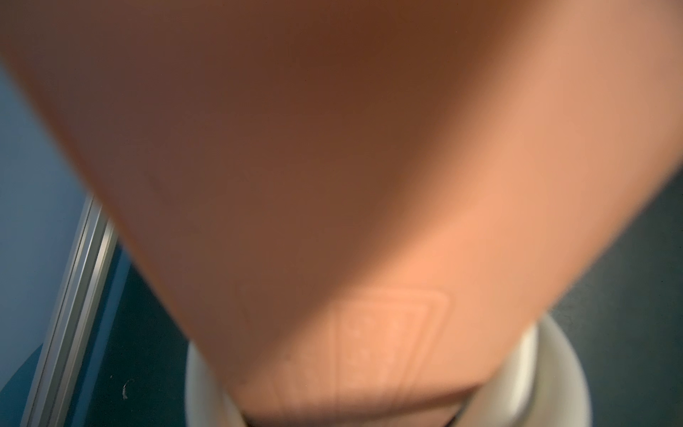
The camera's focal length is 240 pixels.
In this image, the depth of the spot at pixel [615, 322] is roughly 24.2 centimeters.
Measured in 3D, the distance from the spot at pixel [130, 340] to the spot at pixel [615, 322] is 62.9 centimeters.
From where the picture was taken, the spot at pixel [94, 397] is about 38.2 centimeters away.
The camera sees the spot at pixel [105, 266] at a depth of 31.2 centimeters.
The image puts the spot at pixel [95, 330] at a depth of 32.7 centimeters.
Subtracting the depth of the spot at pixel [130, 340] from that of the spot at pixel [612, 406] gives -13.7 centimeters.
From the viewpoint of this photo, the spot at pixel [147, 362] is 36.6 centimeters away.
